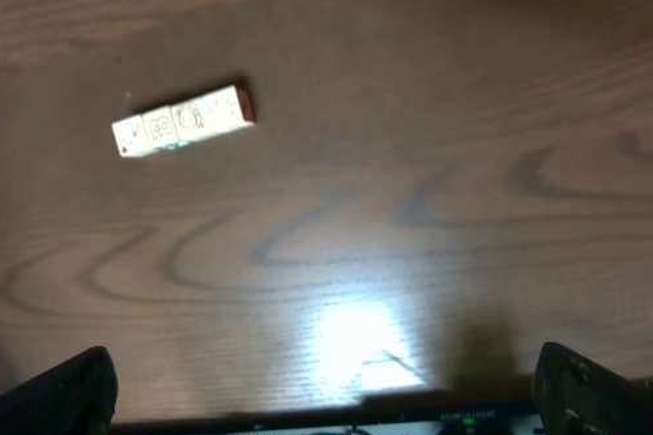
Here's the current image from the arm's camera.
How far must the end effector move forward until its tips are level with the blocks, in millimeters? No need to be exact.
Roughly 284 mm.
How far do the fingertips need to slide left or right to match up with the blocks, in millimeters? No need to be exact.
For the blocks: 111 mm left.
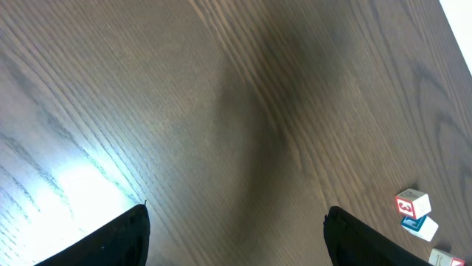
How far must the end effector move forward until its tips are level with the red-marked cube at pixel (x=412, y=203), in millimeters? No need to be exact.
Roughly 198 mm.
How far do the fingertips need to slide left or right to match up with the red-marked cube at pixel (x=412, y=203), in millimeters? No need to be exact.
For the red-marked cube at pixel (x=412, y=203): 257 mm right.
